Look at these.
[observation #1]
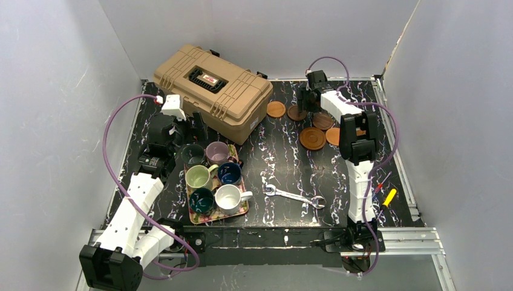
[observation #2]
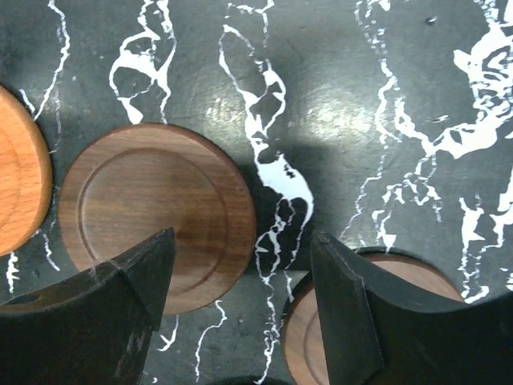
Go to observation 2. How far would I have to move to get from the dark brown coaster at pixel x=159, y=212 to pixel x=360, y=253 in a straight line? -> 3.7 in
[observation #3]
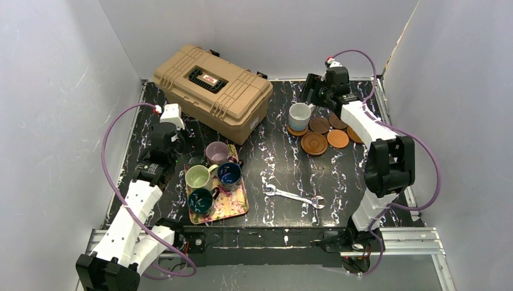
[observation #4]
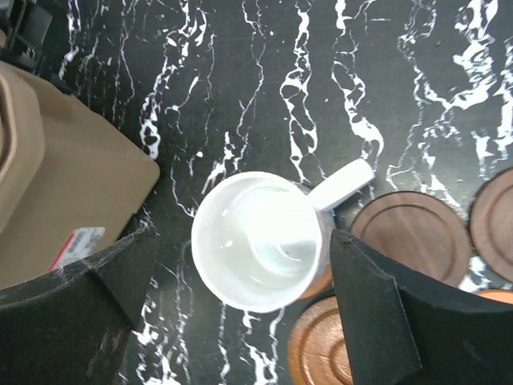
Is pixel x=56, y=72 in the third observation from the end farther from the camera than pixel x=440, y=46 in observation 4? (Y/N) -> N
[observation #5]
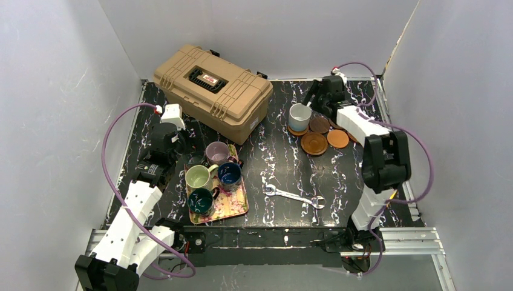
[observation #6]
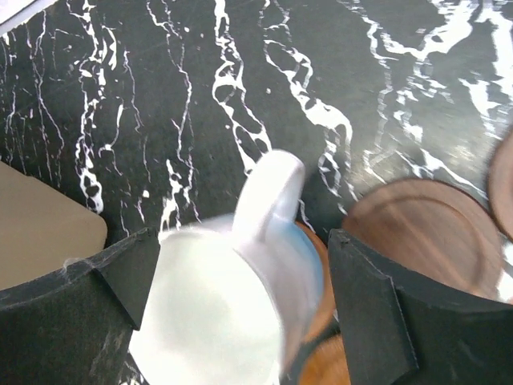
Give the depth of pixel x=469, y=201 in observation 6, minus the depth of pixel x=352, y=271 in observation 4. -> 2.9 in
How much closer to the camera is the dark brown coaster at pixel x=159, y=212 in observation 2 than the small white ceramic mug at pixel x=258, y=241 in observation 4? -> 2.8 in
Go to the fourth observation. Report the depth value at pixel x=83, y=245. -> 12.5 in
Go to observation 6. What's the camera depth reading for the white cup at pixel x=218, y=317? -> 5.9 in
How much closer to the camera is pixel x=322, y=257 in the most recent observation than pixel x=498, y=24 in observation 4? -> 1.5 in
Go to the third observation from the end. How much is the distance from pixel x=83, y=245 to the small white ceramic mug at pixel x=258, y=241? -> 7.3 in
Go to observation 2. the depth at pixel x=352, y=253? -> 4.3 in
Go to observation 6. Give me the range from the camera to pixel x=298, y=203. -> 9.2 in
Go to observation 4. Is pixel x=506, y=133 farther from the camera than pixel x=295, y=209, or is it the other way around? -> pixel x=506, y=133
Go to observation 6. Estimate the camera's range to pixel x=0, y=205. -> 9.6 in
